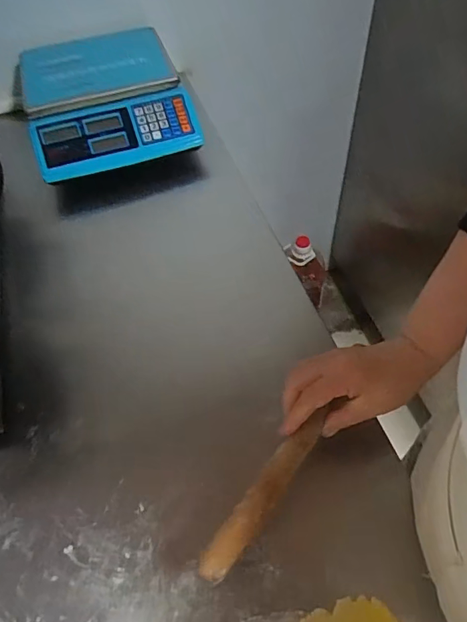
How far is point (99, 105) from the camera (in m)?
0.800
